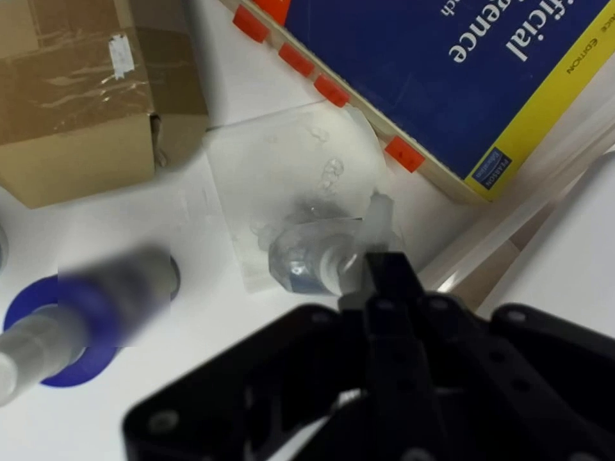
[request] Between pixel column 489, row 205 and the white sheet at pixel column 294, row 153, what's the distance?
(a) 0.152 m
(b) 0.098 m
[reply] (a) 0.152 m
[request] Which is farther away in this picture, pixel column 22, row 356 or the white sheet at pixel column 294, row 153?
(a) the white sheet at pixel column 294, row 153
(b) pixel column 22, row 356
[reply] (a) the white sheet at pixel column 294, row 153
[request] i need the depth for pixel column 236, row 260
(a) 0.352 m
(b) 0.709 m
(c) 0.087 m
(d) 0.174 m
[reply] (a) 0.352 m
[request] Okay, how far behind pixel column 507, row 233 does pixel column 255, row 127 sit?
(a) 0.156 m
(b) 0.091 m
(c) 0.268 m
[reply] (b) 0.091 m
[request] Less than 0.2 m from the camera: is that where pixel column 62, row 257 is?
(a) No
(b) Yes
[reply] (a) No
